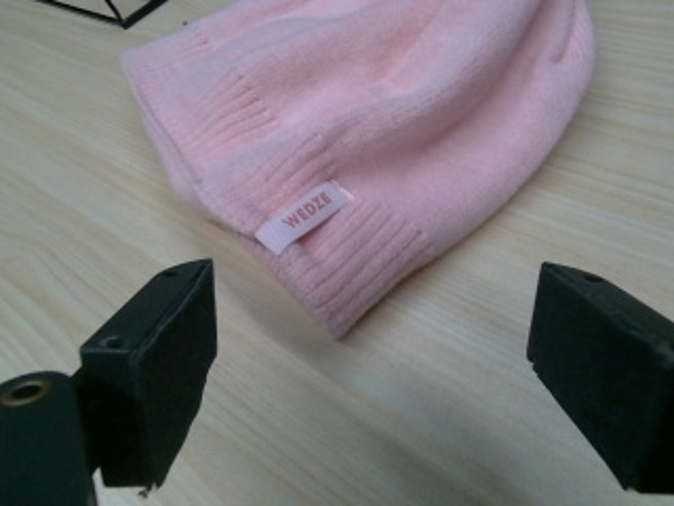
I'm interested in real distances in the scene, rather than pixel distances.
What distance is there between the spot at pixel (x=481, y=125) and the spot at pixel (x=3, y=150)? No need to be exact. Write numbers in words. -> two hundred forty-one millimetres
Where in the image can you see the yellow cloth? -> no yellow cloth visible
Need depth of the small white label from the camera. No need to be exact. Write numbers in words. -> one hundred forty-six millimetres
